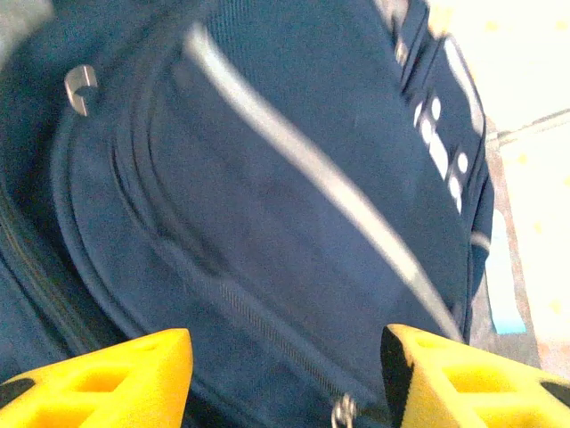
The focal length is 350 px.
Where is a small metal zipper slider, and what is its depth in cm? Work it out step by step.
Pixel: (341, 412)
Endpoints: (332, 411), (356, 411)
Apparent size = 356 - 332 = 24 px
Real size ≈ 1.0 cm
Depth = focal length * real size / apparent size = 350 * 1.0 / 24 = 14.6 cm
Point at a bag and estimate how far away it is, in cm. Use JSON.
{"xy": [267, 178], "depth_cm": 13.6}
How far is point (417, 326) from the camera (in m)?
0.175
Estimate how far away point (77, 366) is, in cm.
7.2
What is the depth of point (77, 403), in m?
0.060
